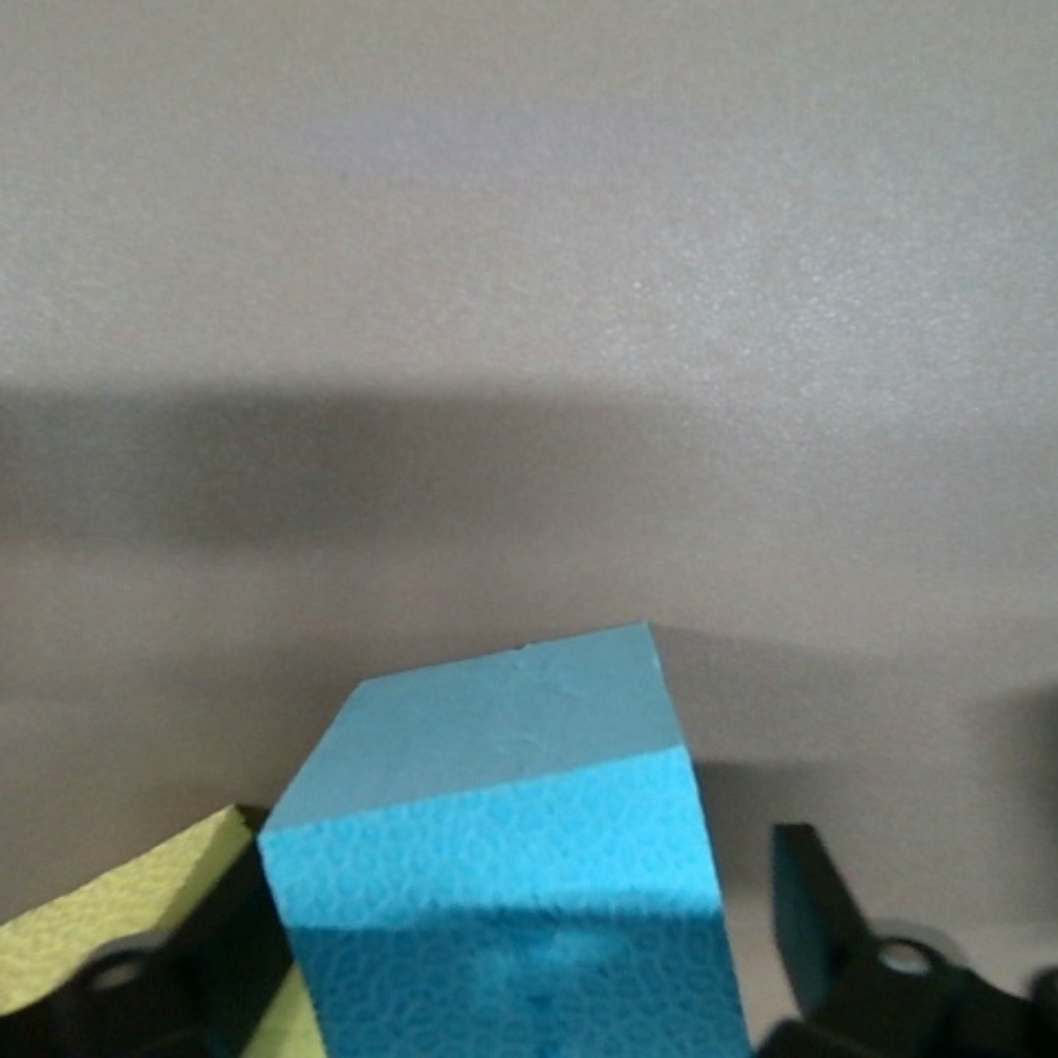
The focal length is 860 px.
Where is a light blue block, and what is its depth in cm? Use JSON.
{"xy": [490, 858], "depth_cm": 10.9}
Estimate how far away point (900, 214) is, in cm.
15.5
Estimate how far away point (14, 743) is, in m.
0.167
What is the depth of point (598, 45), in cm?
14.8
